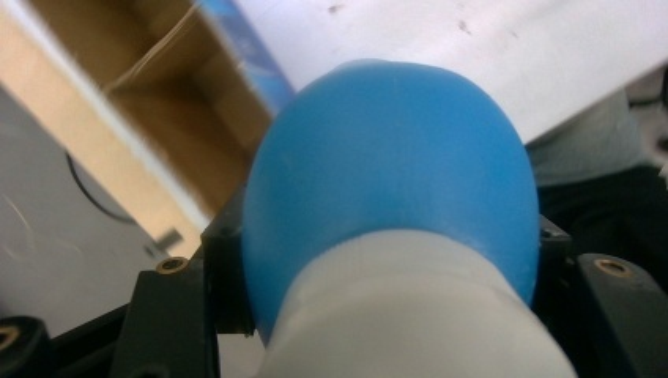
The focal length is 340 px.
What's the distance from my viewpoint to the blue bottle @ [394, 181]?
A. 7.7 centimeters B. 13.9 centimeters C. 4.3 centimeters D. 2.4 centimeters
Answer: A
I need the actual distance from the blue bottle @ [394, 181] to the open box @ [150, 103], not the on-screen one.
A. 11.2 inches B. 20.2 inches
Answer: A
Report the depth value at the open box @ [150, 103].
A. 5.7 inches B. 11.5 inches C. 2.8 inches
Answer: B
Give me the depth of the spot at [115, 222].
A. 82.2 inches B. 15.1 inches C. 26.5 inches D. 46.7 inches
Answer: D
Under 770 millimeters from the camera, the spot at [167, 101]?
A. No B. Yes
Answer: B
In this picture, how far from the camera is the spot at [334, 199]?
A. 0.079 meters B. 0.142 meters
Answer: A
